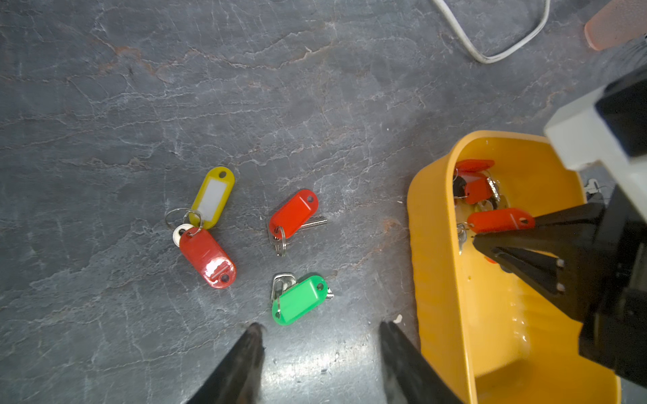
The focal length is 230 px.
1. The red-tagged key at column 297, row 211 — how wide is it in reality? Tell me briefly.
The red-tagged key at column 297, row 211: about 0.022 m.
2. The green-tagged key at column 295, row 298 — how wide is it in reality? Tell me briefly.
The green-tagged key at column 295, row 298: about 0.044 m.
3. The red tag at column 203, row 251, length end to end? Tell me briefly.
Probably 0.049 m.
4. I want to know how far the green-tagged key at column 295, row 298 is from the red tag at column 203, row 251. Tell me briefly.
That's roughly 0.078 m.
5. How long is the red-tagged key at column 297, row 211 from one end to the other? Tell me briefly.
I'd guess 0.048 m.
